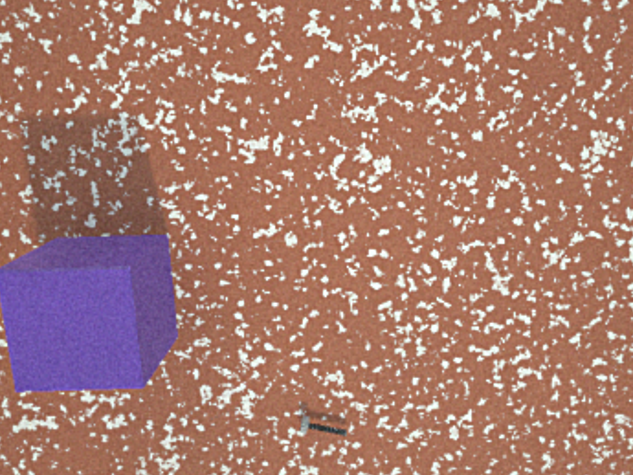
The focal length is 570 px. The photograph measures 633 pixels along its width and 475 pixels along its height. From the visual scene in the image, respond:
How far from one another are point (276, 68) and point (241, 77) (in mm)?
14

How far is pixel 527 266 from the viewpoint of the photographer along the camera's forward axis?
0.23 metres

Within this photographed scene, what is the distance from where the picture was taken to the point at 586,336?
241mm

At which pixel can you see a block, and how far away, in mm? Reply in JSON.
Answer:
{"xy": [88, 312], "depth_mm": 199}

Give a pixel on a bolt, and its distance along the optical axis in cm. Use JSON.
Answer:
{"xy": [320, 428], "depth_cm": 25.2}

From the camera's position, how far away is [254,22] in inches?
8.49

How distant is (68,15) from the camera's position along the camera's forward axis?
218 mm

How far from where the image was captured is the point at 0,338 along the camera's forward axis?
0.828 feet

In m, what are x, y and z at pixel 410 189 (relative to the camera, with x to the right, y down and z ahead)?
(0.038, -0.019, 0.229)

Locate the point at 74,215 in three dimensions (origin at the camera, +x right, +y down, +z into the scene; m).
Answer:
(-0.097, -0.009, 0.238)

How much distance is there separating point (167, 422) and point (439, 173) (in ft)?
0.52

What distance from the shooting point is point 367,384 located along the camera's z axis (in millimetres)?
251

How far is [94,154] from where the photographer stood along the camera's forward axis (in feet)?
0.76

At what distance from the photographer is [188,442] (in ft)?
0.86
